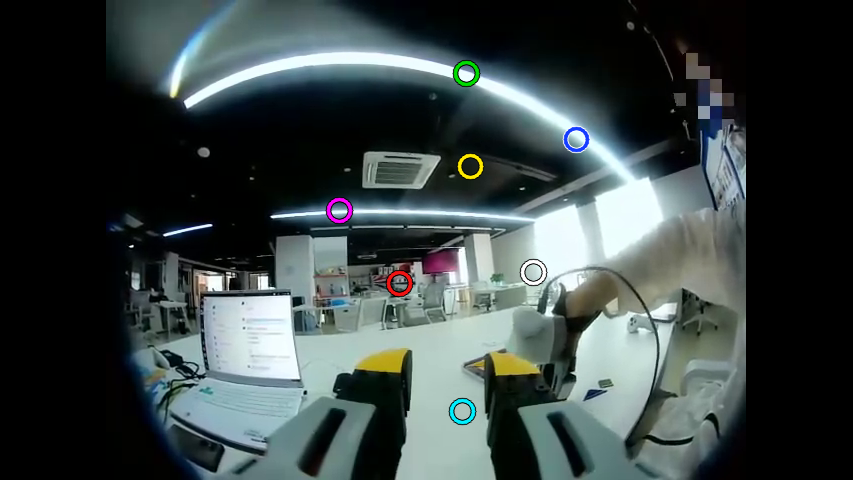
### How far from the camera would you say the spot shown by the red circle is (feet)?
14.3 ft

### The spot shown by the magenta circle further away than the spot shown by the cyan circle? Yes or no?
yes

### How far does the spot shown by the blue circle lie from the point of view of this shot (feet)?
7.3 ft

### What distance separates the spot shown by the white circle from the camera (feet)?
14.7 ft

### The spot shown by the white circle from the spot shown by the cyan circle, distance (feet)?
15.3 ft

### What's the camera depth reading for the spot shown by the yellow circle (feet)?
9.5 ft

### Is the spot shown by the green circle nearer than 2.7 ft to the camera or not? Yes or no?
no

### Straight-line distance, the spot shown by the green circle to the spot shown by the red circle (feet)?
12.7 ft

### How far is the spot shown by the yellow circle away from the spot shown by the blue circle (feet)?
5.5 ft

